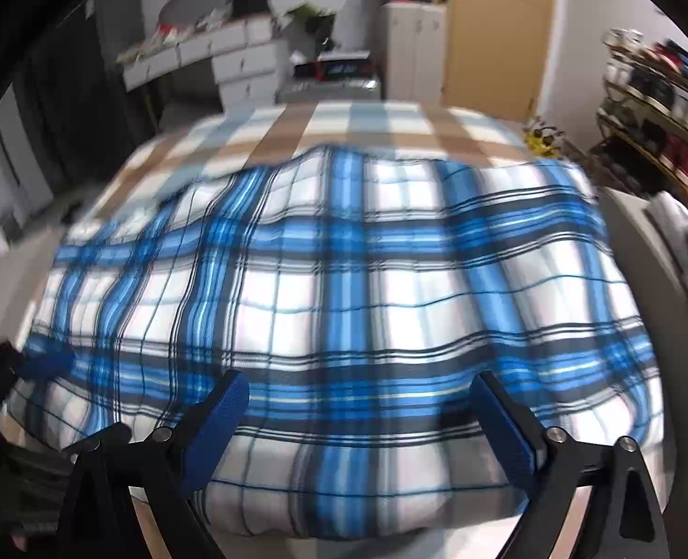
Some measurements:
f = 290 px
Prompt: I want the one farther from the camera, the point at x=303, y=44 or the point at x=311, y=91.
[A] the point at x=303, y=44
[B] the point at x=311, y=91
Response: [A] the point at x=303, y=44

Prompt: From this vantage point, how far off is the point at x=199, y=436?
[A] 51.2 cm
[B] 13.2 cm
[C] 26.0 cm
[D] 6.7 cm
Response: [D] 6.7 cm

Prompt: The point at x=451, y=136 is less than 59 cm from camera, true?
[A] Yes
[B] No
Response: [A] Yes

Prompt: For the point at x=533, y=426 and the point at x=298, y=44, whose distance to the camera is larger?
[A] the point at x=533, y=426
[B] the point at x=298, y=44
Response: [B] the point at x=298, y=44

